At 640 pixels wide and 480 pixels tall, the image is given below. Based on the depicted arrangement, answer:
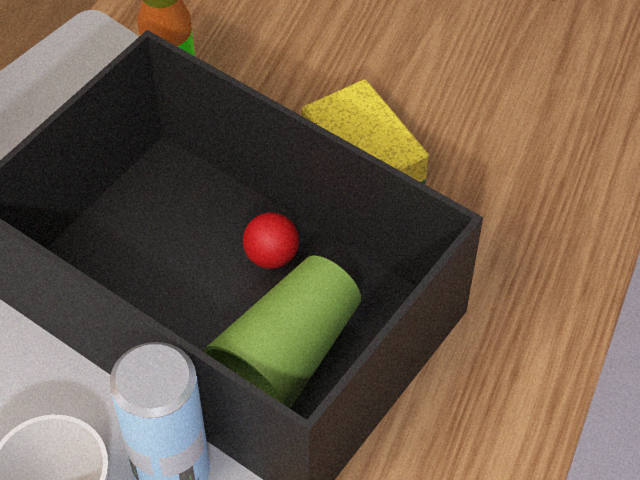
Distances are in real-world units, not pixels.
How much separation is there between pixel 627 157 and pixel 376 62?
230 millimetres

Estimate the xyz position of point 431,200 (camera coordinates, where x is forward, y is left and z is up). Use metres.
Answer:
(0.894, -0.077, 0.027)

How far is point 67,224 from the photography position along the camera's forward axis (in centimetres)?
101.5

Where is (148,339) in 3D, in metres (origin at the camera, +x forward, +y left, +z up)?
(0.846, 0.112, -0.065)

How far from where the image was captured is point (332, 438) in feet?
2.751

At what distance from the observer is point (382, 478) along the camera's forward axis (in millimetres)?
897

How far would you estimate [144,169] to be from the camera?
1.052 meters

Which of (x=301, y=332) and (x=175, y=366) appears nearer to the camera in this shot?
(x=175, y=366)

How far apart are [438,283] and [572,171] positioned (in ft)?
0.796

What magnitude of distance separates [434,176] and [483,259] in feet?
0.291

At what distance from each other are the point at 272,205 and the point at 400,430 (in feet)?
0.720

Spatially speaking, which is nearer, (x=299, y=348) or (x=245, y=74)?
(x=299, y=348)

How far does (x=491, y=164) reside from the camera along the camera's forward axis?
106.0 cm

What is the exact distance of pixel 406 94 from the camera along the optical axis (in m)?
1.104

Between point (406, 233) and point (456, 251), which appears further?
point (406, 233)

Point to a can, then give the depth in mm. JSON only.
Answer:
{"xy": [160, 413], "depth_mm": 779}

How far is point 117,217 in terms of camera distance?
102.4 cm

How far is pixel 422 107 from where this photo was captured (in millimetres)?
1096
